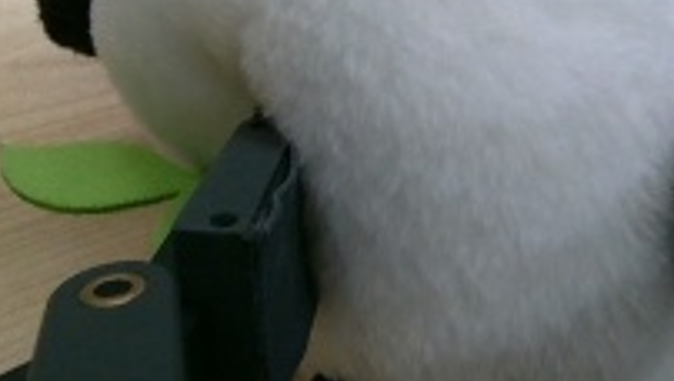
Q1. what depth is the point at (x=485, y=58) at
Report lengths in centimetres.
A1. 9.4

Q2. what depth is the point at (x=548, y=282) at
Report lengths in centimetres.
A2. 8.4

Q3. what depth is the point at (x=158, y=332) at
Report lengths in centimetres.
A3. 6.6

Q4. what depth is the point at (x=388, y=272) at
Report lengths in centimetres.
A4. 9.6

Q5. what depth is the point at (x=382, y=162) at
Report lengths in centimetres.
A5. 9.0

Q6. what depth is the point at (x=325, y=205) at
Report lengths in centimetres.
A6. 9.2

